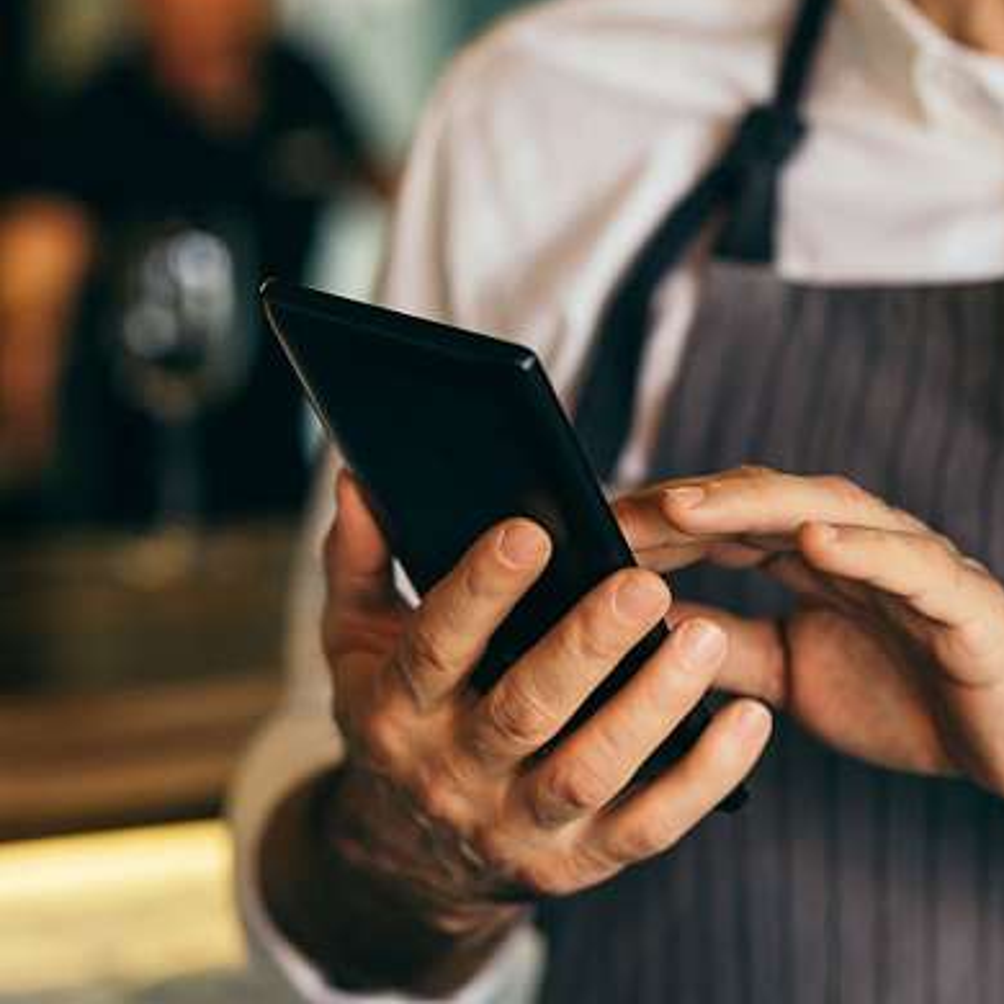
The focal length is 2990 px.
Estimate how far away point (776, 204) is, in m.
0.96
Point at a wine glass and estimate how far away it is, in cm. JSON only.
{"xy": [181, 366], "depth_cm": 147.5}
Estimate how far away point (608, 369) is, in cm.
93.8
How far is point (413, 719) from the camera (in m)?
0.75
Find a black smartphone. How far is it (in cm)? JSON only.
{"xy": [462, 464], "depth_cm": 72.3}
